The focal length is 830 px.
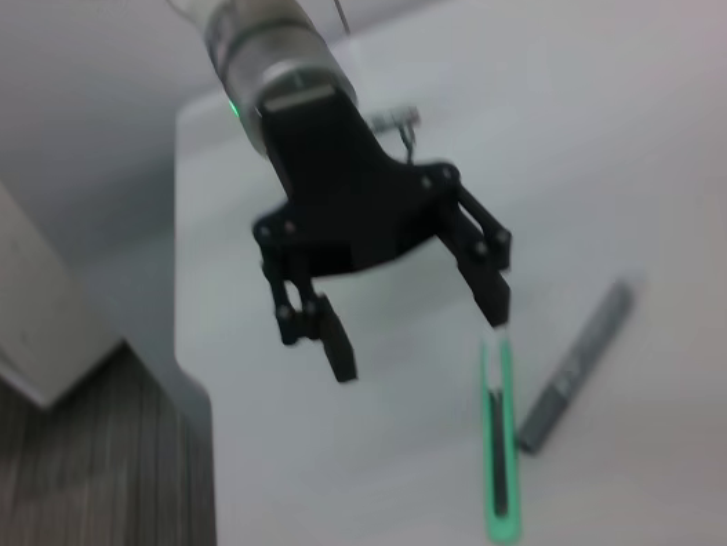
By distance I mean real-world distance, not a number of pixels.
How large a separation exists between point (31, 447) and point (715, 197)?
1479mm

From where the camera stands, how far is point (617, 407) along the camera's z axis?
0.400 metres

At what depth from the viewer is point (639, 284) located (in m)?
0.450

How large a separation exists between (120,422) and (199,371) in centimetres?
115.7

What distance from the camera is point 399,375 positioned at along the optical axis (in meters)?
0.459

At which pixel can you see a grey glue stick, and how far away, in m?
(570, 364), 0.425 m

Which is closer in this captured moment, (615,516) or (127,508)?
(615,516)

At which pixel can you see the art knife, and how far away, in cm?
[500,446], 40.5 cm

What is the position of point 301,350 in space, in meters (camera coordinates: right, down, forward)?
(-0.037, 0.047, 0.499)

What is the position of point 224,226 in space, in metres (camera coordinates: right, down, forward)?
(-0.105, -0.035, 0.626)

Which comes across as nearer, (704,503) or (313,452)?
(704,503)

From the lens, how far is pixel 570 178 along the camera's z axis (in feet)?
1.745

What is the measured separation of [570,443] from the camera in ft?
1.292

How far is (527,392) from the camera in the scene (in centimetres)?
42.2

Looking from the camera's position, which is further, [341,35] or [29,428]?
[29,428]

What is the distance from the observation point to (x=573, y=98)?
23.43 inches

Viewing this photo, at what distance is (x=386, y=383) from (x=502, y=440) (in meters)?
0.077

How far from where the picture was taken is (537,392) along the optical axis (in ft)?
1.376

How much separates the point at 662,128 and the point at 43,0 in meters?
0.590
